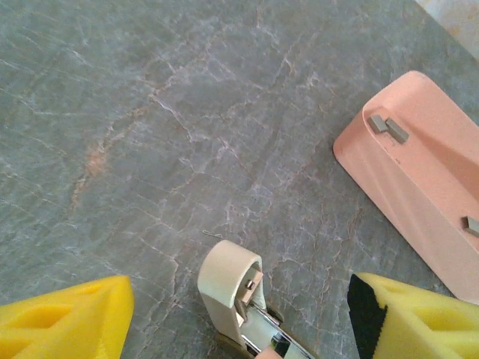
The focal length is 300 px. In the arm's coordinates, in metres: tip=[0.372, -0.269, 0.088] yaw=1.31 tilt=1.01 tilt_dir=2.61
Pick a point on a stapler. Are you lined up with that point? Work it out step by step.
Stapler: at (247, 323)
Spot straight below the gripper: (229, 292)
Offset right in the image: about 0.026 m
Offset up in the image: about -0.008 m
Image right, in the arm's axes = (cos(yaw), sin(yaw)) = (cos(1.31), sin(1.31)) = (0.258, 0.966)
Image up, in the arm's axes = (-sin(yaw), cos(yaw)) = (-0.966, 0.258)
Move = offset right * image right + offset up * image up = 0.026 * (0.258, 0.966) + (-0.008) * (-0.966, 0.258) = (0.014, 0.023) m
Goal = tip + move = (0.372, -0.269) + (0.014, 0.023) = (0.386, -0.246) m
Distance to move = sqrt(0.014^2 + 0.023^2) = 0.027 m
Lined up (within 0.02 m)? 0.027 >= 0.02, so no
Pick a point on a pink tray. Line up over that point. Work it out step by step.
Pink tray: at (428, 179)
Spot straight below the gripper: (229, 292)
Offset right in the image: about 0.222 m
Offset up in the image: about 0.119 m
Image right, in the arm's axes = (cos(yaw), sin(yaw)) = (cos(1.31), sin(1.31)) = (0.258, 0.966)
Image up, in the arm's axes = (-sin(yaw), cos(yaw)) = (-0.966, 0.258)
Move = offset right * image right + offset up * image up = 0.222 * (0.258, 0.966) + 0.119 * (-0.966, 0.258) = (-0.058, 0.245) m
Goal = tip + move = (0.372, -0.269) + (-0.058, 0.245) = (0.314, -0.024) m
Distance to move = sqrt((-0.058)^2 + 0.245^2) = 0.252 m
Already lined up (within 0.02 m)? 0.252 >= 0.02, so no
